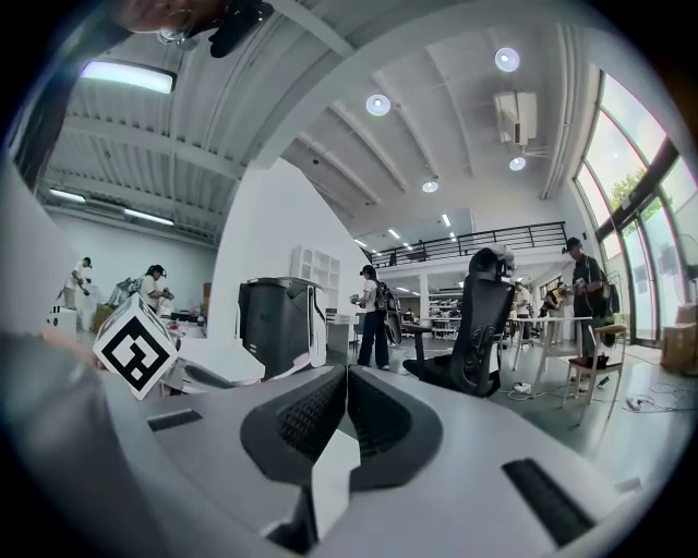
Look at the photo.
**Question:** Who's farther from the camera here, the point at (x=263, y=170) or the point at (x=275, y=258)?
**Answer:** the point at (x=275, y=258)

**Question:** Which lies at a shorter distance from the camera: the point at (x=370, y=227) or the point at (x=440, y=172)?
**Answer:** the point at (x=440, y=172)

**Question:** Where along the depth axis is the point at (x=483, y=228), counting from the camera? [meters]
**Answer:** 4.71 metres

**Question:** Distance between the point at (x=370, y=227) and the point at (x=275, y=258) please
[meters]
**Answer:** 5.75 metres

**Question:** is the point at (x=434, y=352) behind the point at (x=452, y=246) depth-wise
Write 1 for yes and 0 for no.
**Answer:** 0

